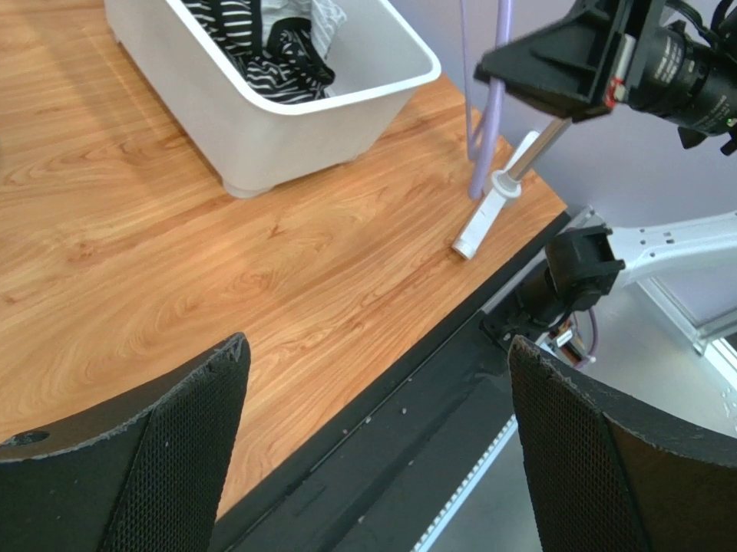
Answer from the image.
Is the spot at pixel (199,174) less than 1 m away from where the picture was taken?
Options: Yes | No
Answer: Yes
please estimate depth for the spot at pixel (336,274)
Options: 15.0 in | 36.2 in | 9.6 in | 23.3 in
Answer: 23.3 in
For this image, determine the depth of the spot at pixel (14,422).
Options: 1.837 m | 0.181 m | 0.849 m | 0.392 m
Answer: 0.392 m
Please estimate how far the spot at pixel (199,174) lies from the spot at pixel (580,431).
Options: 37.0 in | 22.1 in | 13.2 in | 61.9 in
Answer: 22.1 in
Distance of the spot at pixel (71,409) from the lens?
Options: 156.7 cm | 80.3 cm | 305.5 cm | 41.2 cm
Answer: 41.2 cm
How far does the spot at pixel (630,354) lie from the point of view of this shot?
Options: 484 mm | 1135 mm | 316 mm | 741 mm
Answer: 741 mm
